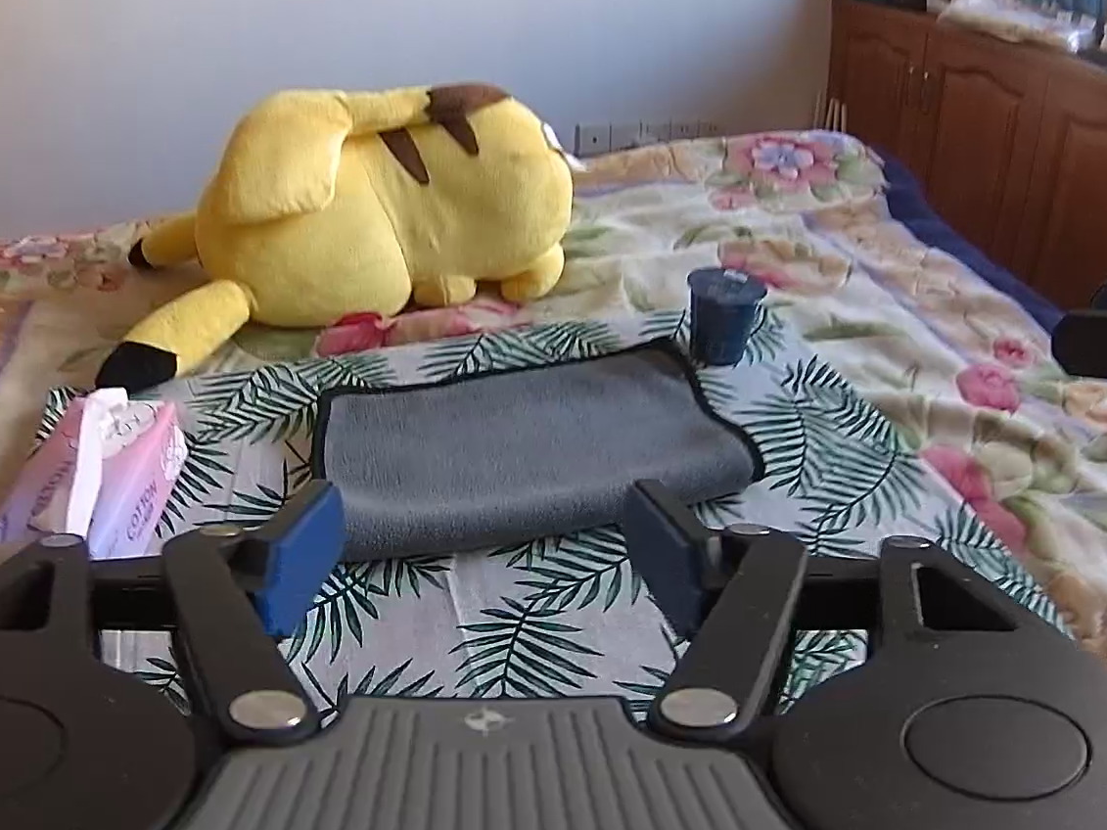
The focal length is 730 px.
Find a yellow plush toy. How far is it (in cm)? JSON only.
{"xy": [337, 203], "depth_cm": 66.4}
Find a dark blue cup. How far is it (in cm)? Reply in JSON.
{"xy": [723, 299], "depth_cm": 57.4}
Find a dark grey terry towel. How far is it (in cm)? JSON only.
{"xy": [489, 459], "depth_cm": 49.4}
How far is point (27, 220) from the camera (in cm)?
158.1
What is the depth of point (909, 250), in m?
0.834
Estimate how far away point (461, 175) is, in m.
0.699
